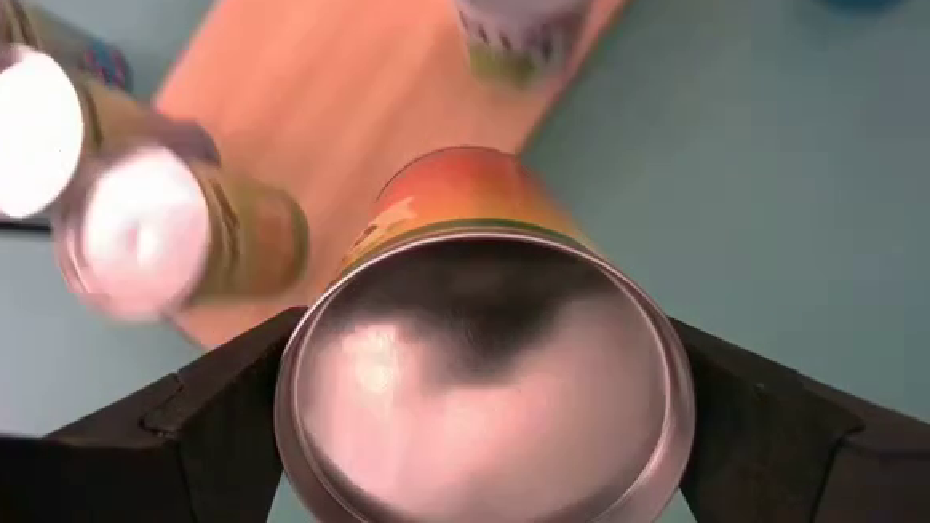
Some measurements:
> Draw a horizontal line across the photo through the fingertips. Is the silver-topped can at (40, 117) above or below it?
above
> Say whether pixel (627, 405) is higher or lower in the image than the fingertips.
lower
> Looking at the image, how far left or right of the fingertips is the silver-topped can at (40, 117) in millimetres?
167 mm left
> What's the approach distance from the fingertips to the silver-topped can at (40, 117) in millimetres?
117 mm
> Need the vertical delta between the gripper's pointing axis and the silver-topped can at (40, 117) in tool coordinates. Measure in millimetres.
31 mm up
